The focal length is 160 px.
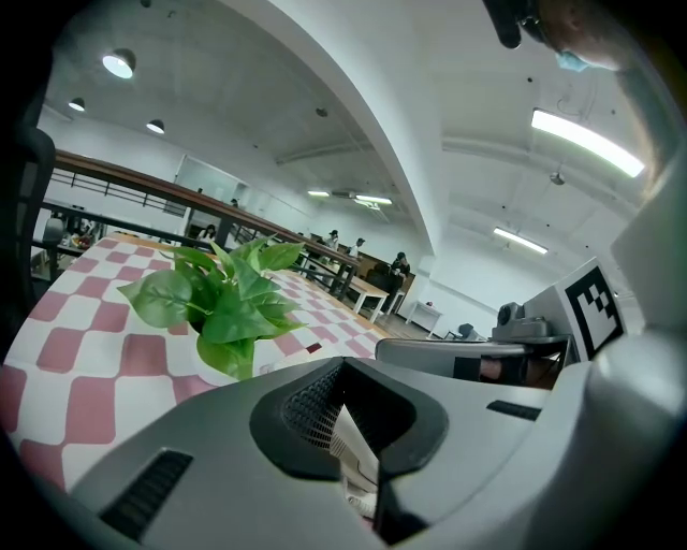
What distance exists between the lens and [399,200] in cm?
426.7

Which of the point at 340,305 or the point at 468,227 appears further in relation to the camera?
the point at 468,227

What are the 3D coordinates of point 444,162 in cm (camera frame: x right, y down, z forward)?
(187.2, -210.0, 231.8)

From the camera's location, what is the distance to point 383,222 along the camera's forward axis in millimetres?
5283

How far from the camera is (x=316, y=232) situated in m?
6.570

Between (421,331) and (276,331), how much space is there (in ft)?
15.426

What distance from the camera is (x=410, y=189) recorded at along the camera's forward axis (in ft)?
6.023

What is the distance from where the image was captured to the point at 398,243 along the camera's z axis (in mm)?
4965

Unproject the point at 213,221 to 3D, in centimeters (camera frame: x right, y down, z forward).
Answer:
(-463.4, -199.7, 476.7)

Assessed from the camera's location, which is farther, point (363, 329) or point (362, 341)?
point (363, 329)

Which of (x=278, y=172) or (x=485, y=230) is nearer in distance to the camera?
(x=485, y=230)

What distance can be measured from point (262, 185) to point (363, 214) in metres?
3.905

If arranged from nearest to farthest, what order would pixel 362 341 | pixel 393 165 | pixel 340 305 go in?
pixel 362 341
pixel 340 305
pixel 393 165

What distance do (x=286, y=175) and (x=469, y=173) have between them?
594.9 cm

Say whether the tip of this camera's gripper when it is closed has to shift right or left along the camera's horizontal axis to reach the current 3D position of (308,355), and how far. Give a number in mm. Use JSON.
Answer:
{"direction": "left", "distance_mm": 60}

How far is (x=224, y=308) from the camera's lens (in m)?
0.136

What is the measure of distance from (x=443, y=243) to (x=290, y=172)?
19.725 feet

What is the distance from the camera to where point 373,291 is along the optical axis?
2110 mm

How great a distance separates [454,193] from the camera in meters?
3.033

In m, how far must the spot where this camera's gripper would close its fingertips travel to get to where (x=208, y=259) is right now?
0.187

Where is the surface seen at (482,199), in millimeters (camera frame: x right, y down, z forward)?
(2989, -1671, 2638)

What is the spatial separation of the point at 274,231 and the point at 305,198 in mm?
6256

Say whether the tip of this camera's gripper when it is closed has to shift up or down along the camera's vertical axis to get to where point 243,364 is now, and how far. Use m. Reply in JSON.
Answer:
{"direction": "down", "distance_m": 0.033}

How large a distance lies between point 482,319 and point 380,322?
9.161 feet

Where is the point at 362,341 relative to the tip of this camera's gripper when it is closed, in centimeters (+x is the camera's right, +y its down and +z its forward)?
(5.9, 16.2, 41.7)

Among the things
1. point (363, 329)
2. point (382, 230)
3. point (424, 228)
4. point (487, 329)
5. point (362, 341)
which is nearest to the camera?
point (362, 341)

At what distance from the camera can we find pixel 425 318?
4246 mm
